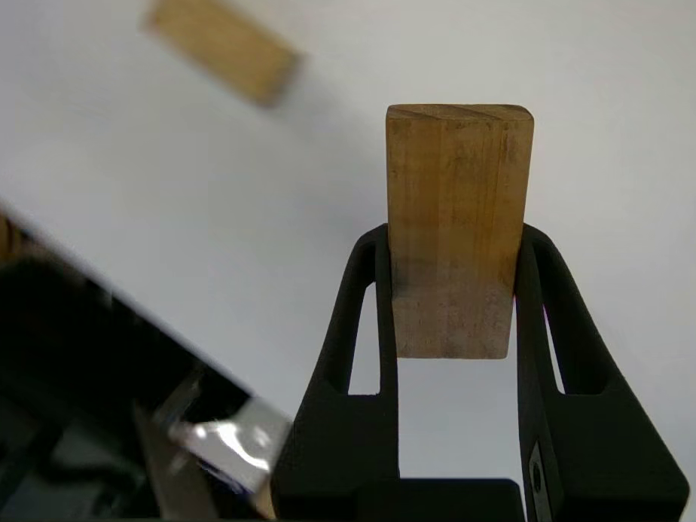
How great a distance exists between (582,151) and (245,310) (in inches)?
8.79

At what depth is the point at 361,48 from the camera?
27.0cm

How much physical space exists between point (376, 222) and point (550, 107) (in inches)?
4.70

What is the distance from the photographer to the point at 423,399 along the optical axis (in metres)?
0.311

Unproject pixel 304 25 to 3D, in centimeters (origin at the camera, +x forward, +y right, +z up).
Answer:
(27.2, -2.3, 13.0)

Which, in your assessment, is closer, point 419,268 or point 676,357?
point 419,268

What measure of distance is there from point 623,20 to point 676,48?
0.034m

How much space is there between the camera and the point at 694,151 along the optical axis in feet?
0.850

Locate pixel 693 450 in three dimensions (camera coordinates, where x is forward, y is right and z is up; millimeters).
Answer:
(297, 229, -126)

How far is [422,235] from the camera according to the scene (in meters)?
0.117

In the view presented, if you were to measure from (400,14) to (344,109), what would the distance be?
0.059m

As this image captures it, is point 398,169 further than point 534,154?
No

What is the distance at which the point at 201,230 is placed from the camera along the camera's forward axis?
0.303 m

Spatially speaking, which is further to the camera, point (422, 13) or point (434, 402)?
point (434, 402)

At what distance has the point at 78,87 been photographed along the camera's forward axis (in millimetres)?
293

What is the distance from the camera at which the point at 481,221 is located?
0.113m

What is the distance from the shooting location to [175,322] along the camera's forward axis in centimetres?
31.7
